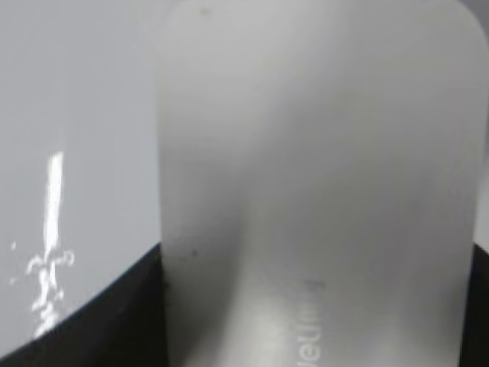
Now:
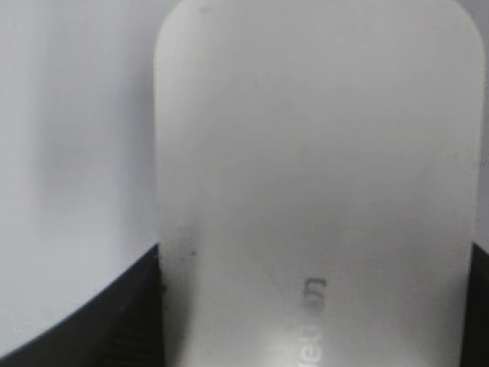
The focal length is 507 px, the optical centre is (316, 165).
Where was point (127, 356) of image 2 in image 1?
on the gripper
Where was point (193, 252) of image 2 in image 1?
moved
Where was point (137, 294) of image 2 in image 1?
on the gripper
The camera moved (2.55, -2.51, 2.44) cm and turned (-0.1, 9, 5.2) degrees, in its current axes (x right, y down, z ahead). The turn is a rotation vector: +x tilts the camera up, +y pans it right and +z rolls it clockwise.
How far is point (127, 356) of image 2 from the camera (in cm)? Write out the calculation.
In image 1: it moves with the camera, so can't triangulate
Depth by eye ≈ 8.6 cm
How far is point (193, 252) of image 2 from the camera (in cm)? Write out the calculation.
In image 1: it moved, so can't triangulate
Depth by eye ≈ 10.0 cm
